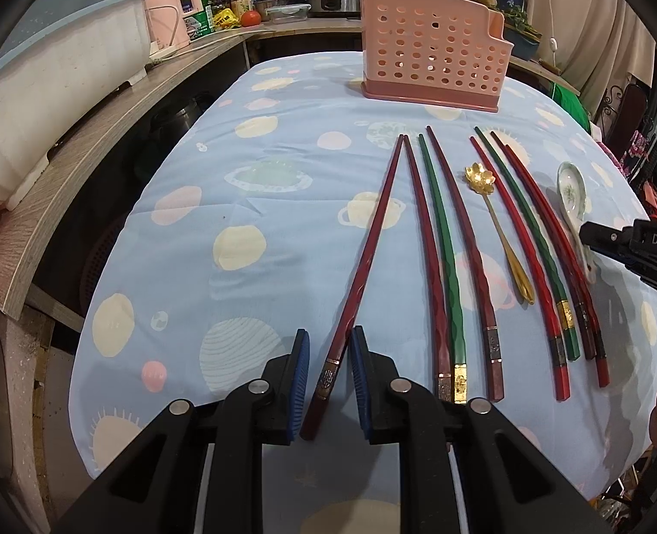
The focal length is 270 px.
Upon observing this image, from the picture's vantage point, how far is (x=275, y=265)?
5.93 inches

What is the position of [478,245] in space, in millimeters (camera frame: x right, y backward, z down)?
(97, -151, -14)

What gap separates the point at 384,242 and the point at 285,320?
7.3 cm

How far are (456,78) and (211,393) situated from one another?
369 millimetres

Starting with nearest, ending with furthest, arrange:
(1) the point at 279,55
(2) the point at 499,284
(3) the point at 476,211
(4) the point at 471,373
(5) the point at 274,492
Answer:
(5) the point at 274,492, (4) the point at 471,373, (2) the point at 499,284, (3) the point at 476,211, (1) the point at 279,55

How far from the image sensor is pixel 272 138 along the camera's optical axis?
0.222 m

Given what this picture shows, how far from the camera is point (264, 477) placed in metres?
0.092

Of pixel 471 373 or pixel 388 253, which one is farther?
pixel 388 253

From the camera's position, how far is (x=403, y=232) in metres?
0.158

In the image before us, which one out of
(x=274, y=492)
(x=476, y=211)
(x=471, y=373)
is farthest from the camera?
(x=476, y=211)

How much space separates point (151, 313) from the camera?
13.8cm

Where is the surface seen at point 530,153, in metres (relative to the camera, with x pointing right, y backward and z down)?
(0.218, -0.204, -0.123)

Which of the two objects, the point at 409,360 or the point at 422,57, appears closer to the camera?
the point at 409,360

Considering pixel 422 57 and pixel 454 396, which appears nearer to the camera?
pixel 454 396

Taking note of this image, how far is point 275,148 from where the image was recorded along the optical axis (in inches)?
8.40

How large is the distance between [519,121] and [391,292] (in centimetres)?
31.8

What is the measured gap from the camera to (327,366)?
11.9 cm

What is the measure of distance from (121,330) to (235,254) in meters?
0.097

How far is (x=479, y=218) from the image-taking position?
162 millimetres

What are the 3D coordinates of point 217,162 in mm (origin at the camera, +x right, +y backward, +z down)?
(-100, -210, -94)

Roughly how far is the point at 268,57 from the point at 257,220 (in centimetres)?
79.9

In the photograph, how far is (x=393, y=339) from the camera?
12.5 cm

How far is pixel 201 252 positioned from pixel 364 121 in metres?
0.191
